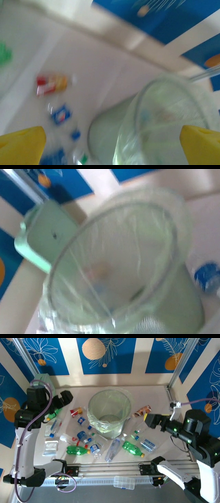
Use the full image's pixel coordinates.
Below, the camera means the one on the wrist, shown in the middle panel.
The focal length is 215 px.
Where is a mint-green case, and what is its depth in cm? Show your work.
Location: (42, 238)
Edge pixels: (26, 259), (61, 207)
Size in the image = sqrt((61 - 26)**2 + (259 - 207)**2) = 63 px
True size ~ 27.2 cm
Distance = focal length * true size / size in the image = 215 * 27.2 / 63 = 92.8 cm
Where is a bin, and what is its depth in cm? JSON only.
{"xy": [170, 303], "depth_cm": 35.0}
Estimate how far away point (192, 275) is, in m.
0.54
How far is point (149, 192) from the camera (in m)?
0.36
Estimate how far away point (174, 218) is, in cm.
31.9
